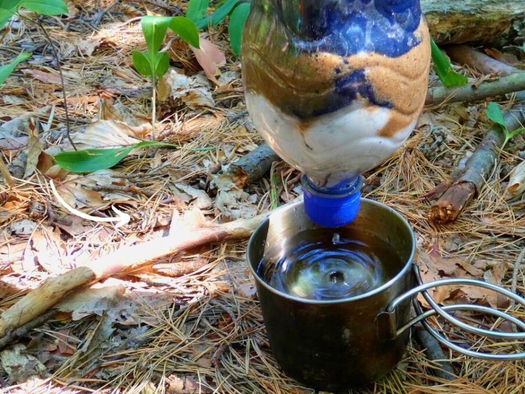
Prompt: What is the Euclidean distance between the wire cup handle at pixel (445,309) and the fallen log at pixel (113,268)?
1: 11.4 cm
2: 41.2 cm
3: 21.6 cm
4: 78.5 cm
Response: 3

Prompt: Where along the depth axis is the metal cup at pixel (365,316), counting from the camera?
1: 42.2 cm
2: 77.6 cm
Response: 1

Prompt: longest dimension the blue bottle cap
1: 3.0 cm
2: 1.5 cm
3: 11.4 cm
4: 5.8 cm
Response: 1

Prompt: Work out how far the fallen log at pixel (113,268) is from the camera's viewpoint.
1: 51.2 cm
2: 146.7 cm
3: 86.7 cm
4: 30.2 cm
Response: 1

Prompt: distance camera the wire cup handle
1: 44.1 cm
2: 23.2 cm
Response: 1

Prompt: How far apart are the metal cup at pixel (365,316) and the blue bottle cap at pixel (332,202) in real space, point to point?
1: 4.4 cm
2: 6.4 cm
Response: 2

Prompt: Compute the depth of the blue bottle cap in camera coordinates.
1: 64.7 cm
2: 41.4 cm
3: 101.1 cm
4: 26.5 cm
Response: 2

